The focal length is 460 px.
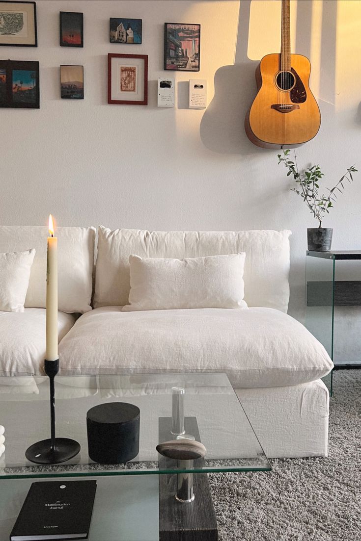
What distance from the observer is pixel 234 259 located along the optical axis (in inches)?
86.1

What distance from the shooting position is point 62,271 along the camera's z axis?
87.5 inches

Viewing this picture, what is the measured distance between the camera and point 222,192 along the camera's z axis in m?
2.69

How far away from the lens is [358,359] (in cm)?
283

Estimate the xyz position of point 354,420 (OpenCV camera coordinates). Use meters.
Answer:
(0.77, 0.66, 2.04)

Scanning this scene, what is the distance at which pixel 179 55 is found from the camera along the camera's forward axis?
2584mm

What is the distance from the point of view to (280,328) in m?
1.76

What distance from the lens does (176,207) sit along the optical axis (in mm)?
2678

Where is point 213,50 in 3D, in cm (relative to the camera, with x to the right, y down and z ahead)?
(18, -124, 261)

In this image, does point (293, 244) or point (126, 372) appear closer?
point (126, 372)

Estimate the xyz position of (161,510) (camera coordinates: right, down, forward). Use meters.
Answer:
(-0.04, 0.53, 1.03)

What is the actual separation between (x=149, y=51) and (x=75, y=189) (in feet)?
2.85

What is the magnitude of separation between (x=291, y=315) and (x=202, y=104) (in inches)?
52.1

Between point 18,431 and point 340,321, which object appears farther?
point 340,321

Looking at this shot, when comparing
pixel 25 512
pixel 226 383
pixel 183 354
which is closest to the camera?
pixel 25 512

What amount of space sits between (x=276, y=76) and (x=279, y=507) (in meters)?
2.09

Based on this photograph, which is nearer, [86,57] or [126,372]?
[126,372]

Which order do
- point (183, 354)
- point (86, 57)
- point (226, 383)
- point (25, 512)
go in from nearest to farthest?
point (25, 512) → point (226, 383) → point (183, 354) → point (86, 57)

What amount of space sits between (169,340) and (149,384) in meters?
0.35

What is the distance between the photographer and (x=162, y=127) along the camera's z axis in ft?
8.62

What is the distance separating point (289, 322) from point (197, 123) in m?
1.35

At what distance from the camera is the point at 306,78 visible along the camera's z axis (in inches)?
99.3

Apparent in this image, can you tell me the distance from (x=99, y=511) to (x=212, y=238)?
1.55 m
